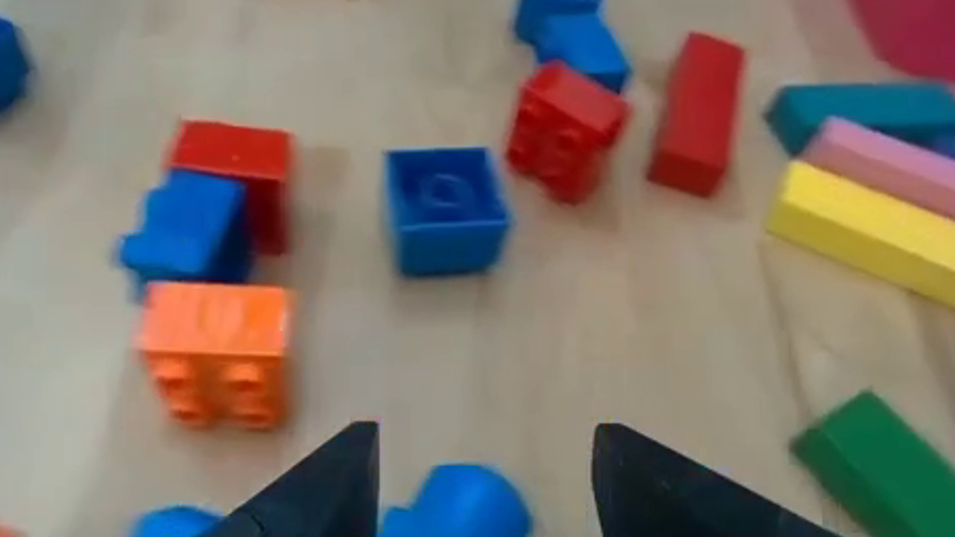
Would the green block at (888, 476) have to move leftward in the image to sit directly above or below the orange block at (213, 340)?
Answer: Yes.
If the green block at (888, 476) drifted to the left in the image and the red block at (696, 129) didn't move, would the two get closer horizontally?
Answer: Yes.
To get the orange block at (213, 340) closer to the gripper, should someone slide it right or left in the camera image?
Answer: Right.
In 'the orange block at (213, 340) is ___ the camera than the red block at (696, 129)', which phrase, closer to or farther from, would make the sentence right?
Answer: Closer to.
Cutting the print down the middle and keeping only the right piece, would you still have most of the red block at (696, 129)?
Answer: Yes.
